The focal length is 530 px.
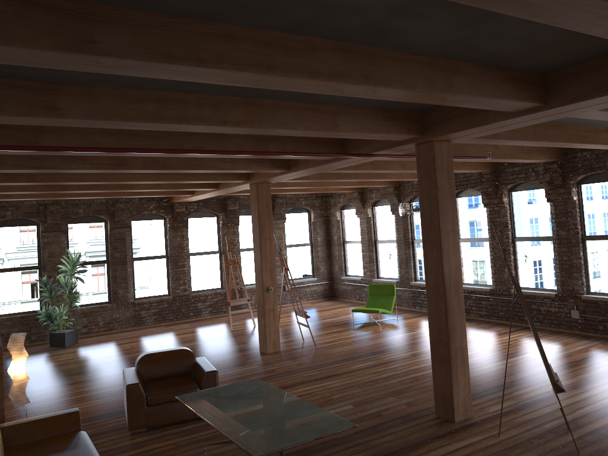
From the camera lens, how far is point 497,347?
8.81 m

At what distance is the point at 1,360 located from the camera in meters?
5.33

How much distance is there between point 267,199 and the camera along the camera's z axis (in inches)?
380

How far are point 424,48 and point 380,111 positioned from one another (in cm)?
181

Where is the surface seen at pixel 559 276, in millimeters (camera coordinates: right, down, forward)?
(4732, 1349, 9760)

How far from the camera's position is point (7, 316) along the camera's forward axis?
38.3 feet

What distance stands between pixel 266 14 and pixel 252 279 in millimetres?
12455

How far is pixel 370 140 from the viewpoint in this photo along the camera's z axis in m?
6.55

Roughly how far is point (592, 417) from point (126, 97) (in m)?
5.63

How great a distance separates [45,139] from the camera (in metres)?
5.11

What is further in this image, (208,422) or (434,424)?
(434,424)

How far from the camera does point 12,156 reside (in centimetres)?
625

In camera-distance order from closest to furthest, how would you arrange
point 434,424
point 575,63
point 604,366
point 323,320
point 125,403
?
point 575,63 → point 434,424 → point 125,403 → point 604,366 → point 323,320

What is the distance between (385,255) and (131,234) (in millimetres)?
6611

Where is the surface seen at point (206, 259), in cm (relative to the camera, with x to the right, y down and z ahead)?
(-262, 150, 1420)

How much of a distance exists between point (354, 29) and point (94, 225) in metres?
11.1

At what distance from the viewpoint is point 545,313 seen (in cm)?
998

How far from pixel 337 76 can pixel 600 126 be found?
19.1 ft

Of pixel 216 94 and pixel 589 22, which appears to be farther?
pixel 216 94

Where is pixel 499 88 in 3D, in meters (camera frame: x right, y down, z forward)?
(1.56, -0.91, 4.19)

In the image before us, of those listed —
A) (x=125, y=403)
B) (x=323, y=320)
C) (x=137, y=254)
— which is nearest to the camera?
(x=125, y=403)

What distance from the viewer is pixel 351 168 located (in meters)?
8.87

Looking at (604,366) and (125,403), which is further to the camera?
(604,366)
